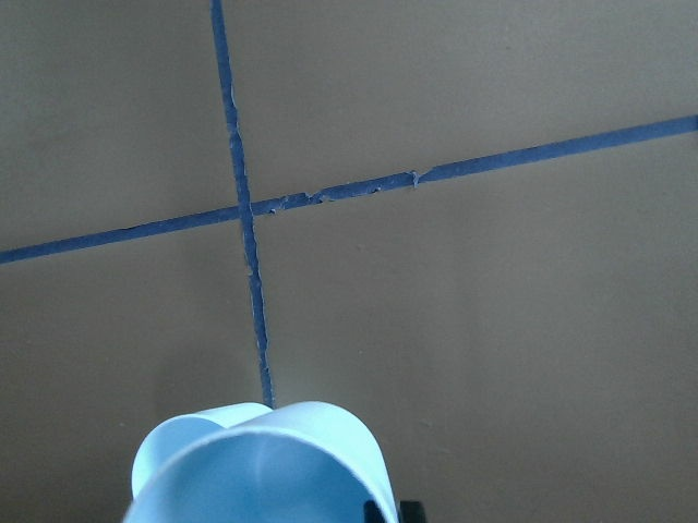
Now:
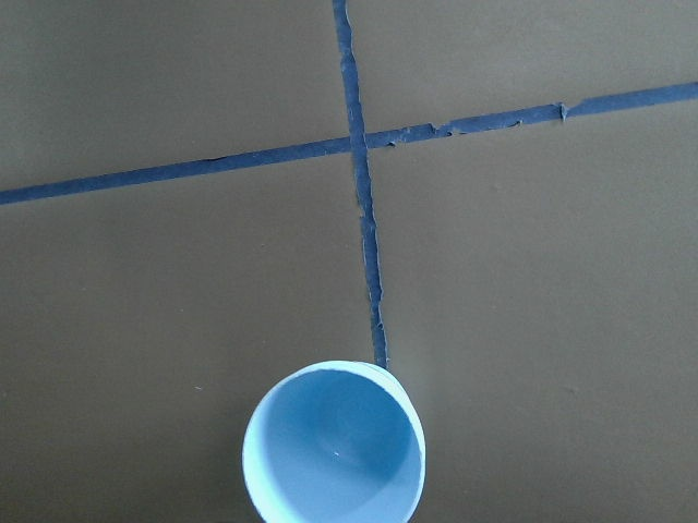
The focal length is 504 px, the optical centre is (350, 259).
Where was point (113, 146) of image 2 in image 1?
[48, 219]
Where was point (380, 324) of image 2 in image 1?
[266, 368]
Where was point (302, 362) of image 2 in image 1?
[204, 403]
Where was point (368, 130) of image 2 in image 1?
[253, 199]
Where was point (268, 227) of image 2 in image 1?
[174, 286]
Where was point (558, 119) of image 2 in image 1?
[411, 185]
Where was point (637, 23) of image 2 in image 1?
[477, 97]
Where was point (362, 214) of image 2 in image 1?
[250, 273]
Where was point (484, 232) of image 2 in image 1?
[351, 287]
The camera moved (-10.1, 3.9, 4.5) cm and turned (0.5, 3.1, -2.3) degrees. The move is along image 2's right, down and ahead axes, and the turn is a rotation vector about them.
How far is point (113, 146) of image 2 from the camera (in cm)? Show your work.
Same point in image 1: (48, 219)
Lens distortion: small
Without the rotation = (48, 219) rotated by (-0.5, -3.1, 2.3) degrees = (12, 209)
Shift in x = 12 − 113 = -101 px
Pixels from centre = 12 − 350 = -338 px
Depth = (focal length × move right − pixels from centre × move ahead) ÷ shift = (504 × (-10.1) − (-338) × 4.5) ÷ (-101) = (-5090.4 − (-1521)) ÷ (-101) = -3569.4 ÷ (-101) = 35.3 cm
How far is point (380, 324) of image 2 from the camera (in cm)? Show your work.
Same point in image 1: (266, 368)
Lens distortion: small
Without the rotation = (266, 368) rotated by (-0.5, -3.1, 2.3) degrees = (233, 370)
Shift in x = 233 − 380 = -147 px
Pixels from centre = 233 − 350 = -117 px
Depth = (focal length × move right − pixels from centre × move ahead) ÷ shift = (504 × (-10.1) − (-117) × 4.5) ÷ (-147) = (-5090.4 − (-526.5)) ÷ (-147) = -4563.9 ÷ (-147) = 31.0 cm
